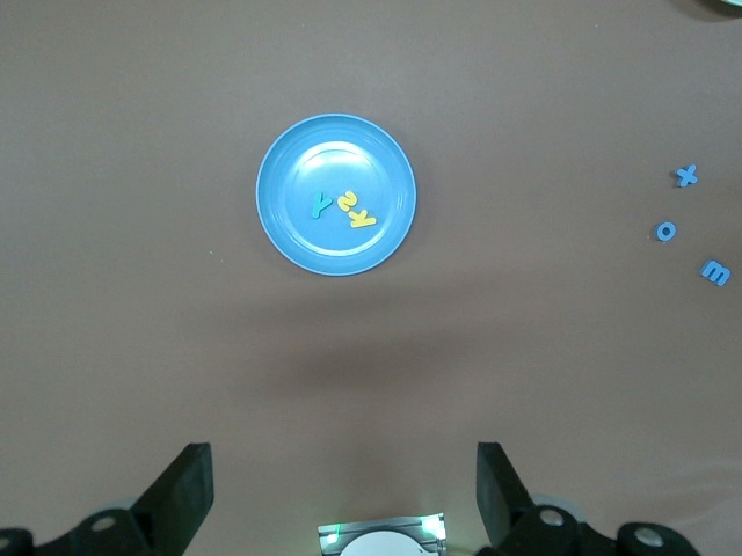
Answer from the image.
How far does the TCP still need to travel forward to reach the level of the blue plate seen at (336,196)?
42.1 centimetres along the approach axis.

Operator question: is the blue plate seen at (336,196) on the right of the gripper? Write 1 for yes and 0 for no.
0

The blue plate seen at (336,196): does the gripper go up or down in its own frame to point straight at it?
It's up.

